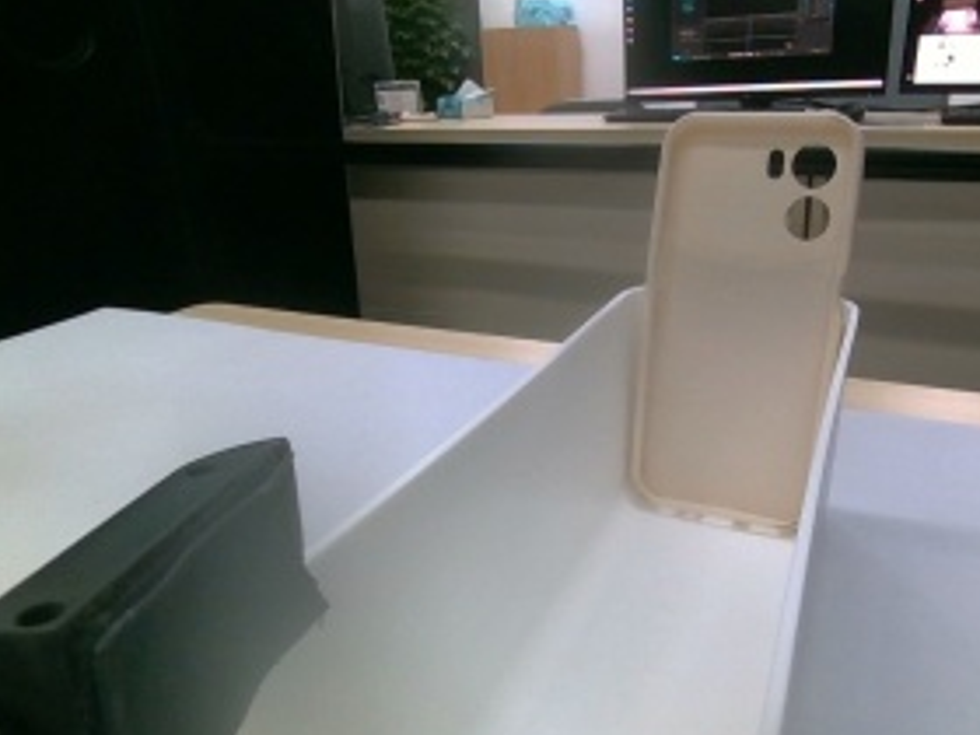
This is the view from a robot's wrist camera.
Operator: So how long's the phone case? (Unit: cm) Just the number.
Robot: 16.8
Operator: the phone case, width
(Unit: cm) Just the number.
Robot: 8.2
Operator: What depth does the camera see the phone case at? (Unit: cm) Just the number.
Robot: 31.1
